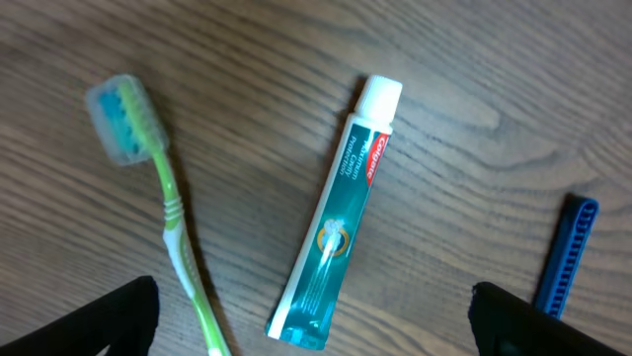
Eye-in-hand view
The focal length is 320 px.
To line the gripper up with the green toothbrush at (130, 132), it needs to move 0.084 m left.
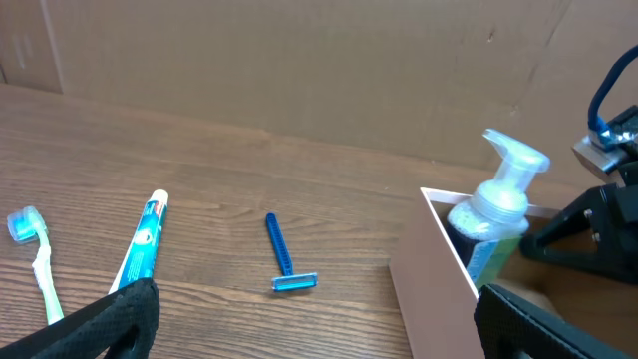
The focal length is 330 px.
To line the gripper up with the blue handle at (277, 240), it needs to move 0.046 m left.
